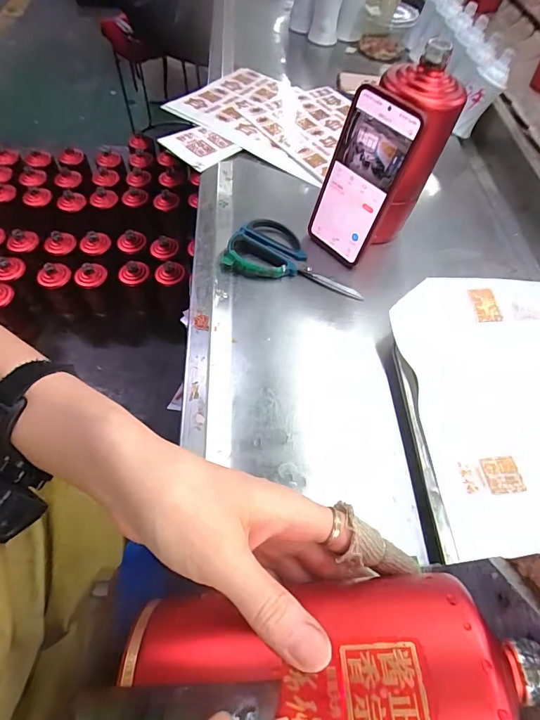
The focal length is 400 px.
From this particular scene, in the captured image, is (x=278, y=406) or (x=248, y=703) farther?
(x=278, y=406)

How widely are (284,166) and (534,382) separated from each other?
438mm

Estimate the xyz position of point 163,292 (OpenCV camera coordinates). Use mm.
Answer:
(-283, -178, 1059)

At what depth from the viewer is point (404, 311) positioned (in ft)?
1.341

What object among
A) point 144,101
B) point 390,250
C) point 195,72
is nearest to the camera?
point 390,250

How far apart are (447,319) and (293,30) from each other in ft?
2.664

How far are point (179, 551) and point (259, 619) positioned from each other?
0.045 m

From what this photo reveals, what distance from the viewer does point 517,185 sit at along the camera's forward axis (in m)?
0.613

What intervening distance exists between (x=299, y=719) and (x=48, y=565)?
296mm

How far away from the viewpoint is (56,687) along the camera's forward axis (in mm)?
318

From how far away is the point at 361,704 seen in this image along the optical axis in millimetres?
161

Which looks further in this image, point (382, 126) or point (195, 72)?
point (195, 72)

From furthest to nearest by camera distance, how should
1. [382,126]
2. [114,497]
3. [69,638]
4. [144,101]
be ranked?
[144,101] → [382,126] → [69,638] → [114,497]

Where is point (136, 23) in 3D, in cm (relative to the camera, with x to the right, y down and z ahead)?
(-43.4, -109.6, 129.9)

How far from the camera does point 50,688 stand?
1.042 feet

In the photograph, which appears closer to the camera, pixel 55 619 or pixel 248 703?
pixel 248 703

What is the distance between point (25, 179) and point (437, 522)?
139.3 centimetres

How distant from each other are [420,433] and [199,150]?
1.582 ft

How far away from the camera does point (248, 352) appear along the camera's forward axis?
1.331 feet

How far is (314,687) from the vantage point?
6.53 inches

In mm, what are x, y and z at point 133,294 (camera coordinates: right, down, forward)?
(-365, -173, 1064)

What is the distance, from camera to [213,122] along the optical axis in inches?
24.12

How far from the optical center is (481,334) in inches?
16.28
